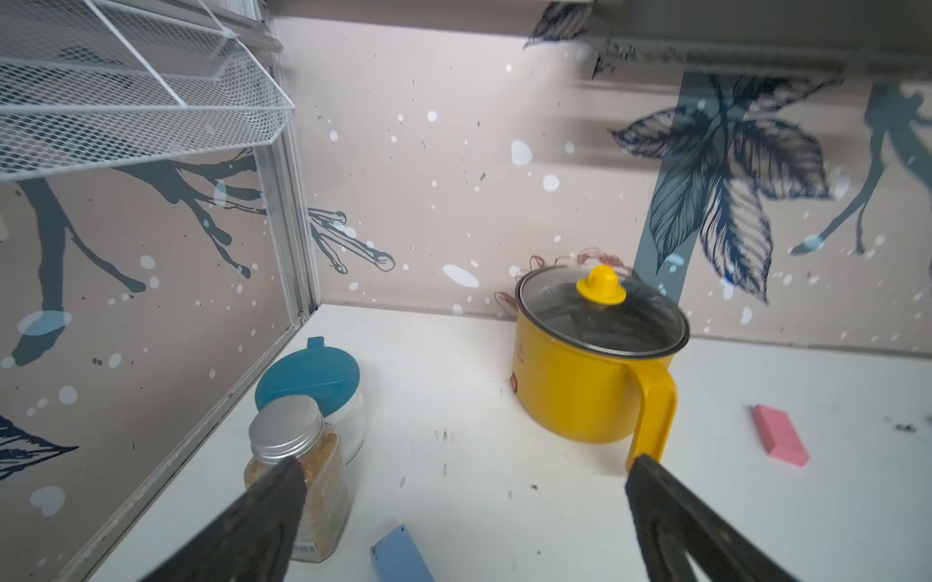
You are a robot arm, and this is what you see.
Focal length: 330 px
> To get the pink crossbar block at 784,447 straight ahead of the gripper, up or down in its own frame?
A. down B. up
A. down
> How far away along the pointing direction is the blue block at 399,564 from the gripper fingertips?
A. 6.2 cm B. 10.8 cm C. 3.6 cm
A. 6.2 cm
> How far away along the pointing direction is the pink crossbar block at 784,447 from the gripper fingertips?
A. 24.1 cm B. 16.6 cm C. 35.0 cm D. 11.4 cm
B. 16.6 cm
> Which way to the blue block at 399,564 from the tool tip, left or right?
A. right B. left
B. left
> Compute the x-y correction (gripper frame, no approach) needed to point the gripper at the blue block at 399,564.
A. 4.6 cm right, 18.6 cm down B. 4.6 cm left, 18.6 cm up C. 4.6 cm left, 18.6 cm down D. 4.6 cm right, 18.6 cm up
C. 4.6 cm left, 18.6 cm down
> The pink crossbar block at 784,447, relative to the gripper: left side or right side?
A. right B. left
A. right
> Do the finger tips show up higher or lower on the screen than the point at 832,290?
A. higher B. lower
B. lower
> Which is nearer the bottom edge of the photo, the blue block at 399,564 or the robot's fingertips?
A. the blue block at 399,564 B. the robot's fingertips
A. the blue block at 399,564
